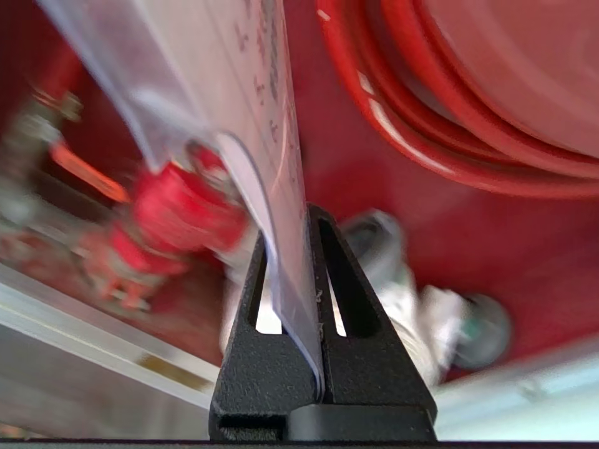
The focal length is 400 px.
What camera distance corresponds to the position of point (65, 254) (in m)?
0.44

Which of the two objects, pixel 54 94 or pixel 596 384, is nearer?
pixel 54 94

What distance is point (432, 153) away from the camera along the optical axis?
13.01 inches

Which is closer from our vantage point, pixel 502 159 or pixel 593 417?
pixel 502 159

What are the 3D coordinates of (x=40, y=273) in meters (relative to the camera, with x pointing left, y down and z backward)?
(0.281, 0.053, -0.419)

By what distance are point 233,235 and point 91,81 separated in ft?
0.64

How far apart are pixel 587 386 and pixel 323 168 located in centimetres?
35.9

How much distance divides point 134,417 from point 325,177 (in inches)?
16.96

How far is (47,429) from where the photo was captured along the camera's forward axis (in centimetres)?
61.1

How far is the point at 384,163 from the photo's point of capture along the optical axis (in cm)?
47.2

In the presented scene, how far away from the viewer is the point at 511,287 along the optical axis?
612mm

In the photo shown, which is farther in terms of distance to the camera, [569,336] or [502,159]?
[569,336]

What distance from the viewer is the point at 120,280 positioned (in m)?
0.44

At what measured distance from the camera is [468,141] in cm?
33.4

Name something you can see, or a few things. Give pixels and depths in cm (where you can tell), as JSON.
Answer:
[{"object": "hose reel", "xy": [486, 113], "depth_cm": 27.0}, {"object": "valve", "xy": [186, 211], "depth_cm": 36.8}, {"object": "inspection card", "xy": [249, 80]}]

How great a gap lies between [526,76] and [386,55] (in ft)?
0.33

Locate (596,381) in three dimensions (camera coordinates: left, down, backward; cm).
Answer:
(-30.4, 16.2, -44.5)

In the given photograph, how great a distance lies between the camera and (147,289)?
0.46 m
